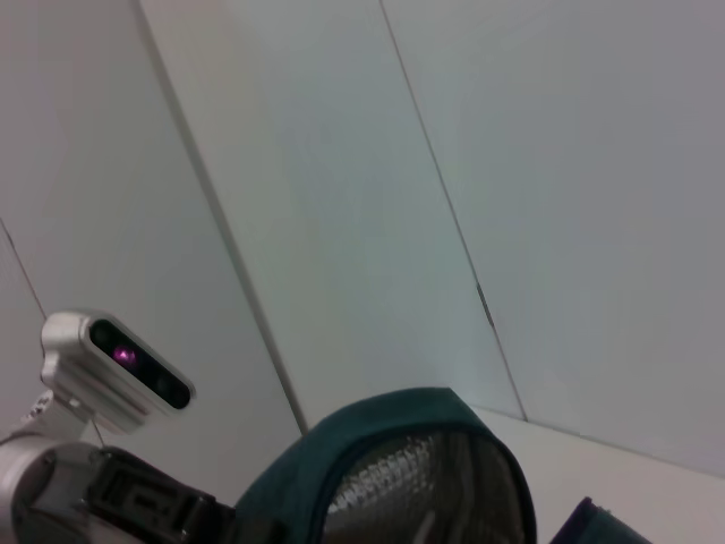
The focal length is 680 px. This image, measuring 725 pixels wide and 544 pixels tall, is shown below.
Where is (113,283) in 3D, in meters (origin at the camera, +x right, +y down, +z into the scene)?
(-0.495, 0.019, 1.333)

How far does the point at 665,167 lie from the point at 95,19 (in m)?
1.181

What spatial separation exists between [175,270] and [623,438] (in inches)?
39.43

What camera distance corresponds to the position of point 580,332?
55.5 cm

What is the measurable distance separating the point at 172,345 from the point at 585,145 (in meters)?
1.068

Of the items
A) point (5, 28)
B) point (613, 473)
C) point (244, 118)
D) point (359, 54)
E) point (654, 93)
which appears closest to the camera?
point (654, 93)

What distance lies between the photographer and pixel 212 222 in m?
1.371

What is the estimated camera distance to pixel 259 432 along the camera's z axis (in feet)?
4.655

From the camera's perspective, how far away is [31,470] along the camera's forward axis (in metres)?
0.338

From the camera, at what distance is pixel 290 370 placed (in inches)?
50.27

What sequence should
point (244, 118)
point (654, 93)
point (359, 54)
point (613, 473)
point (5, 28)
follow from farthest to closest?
point (5, 28)
point (244, 118)
point (359, 54)
point (613, 473)
point (654, 93)

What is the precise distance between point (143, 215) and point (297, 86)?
0.654 m

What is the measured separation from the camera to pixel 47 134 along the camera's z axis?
128.7 centimetres

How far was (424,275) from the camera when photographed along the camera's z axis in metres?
0.724

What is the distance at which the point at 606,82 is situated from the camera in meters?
0.440

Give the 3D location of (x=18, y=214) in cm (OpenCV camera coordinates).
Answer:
(-65.1, -11.0, 128.4)

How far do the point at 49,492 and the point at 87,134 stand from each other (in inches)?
43.55

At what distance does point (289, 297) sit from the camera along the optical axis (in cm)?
111.7

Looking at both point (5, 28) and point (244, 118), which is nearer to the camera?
point (244, 118)

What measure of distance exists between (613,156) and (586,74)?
5.7 centimetres

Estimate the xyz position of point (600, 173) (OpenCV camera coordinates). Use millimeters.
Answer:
(158, -69, 473)

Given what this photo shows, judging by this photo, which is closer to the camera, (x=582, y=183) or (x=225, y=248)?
(x=582, y=183)

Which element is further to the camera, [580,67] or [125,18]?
[125,18]
